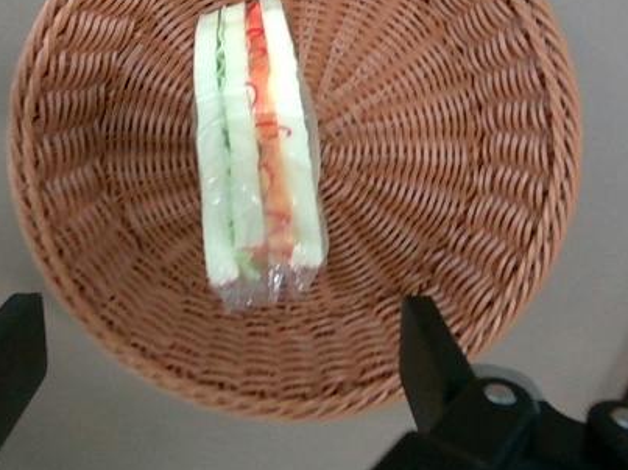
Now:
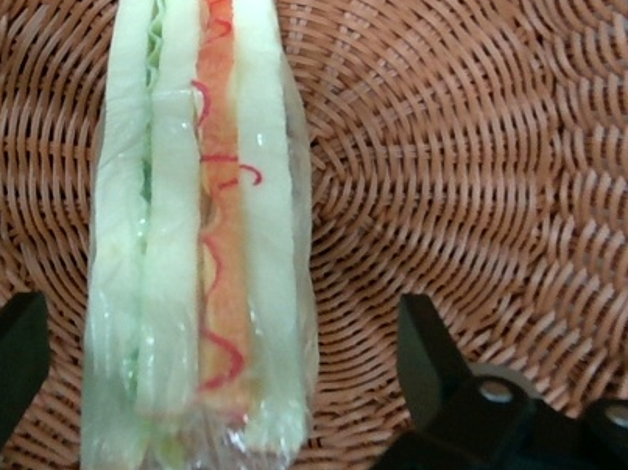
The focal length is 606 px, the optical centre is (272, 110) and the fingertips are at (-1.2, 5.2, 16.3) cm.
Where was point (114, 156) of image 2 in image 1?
[207, 125]
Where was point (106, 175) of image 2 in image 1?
[203, 135]
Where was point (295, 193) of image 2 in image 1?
[310, 140]
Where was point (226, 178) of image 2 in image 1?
[271, 133]
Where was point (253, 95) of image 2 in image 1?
[282, 88]
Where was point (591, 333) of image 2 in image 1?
[504, 238]
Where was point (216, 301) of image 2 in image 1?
[271, 195]
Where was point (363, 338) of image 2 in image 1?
[358, 257]
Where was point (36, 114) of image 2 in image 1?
[136, 115]
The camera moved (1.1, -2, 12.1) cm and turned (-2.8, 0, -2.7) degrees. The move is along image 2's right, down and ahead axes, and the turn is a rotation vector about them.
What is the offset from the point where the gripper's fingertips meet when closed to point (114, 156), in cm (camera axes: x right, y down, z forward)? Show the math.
In image 1: (207, 125)
Lens distortion: small
Corrected for the turn = (207, 125) rotated by (2.8, 0, 2.7) degrees = (207, 92)
Shift in x = 207 - 114 = 93 px
Pixels from centre = 207 - 272 = -65 px
Depth = (focal length × move right - pixels from centre × move ahead) / shift = (606 × 1.1 - (-65) × 12.1) / 93 = (666.6 - (-786.5)) / 93 = 1453.1 / 93 = 15.6 cm
Right of the camera = (x - centre x) × depth / focal length = (114 - 272) × 15.6 / 606 = -4.1 cm
Down from the camera = (y - centre y) × depth / focal length = (156 - 110) × 15.6 / 606 = 1.2 cm
From the fingertips = (right, down, depth) - fingertips = (-4.1, 1.2, 15.6) - (-1.2, 5.2, 16.3) = (-2.9, -4.0, -0.7) cm
If I closed now, would that point be between the fingertips? no
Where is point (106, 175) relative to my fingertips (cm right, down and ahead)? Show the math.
In image 1: (203, 135)
Lens distortion: small
Corrected for the turn = (203, 135) rotated by (2.8, 0, 2.7) degrees = (203, 102)
Shift in x = 203 - 106 = 97 px
Pixels from centre = 203 - 272 = -69 px
Depth = (focal length × move right - pixels from centre × move ahead) / shift = (606 × 1.1 - (-69) × 12.1) / 97 = (666.6 - (-834.9)) / 97 = 1501.5 / 97 = 15.5 cm
Right of the camera = (x - centre x) × depth / focal length = (106 - 272) × 15.5 / 606 = -4.2 cm
Down from the camera = (y - centre y) × depth / focal length = (175 - 110) × 15.5 / 606 = 1.7 cm
From the fingertips = (right, down, depth) - fingertips = (-4.2, 1.7, 15.5) - (-1.2, 5.2, 16.3) = (-3.0, -3.5, -0.8) cm
If I closed now, would that point be between the fingertips? no
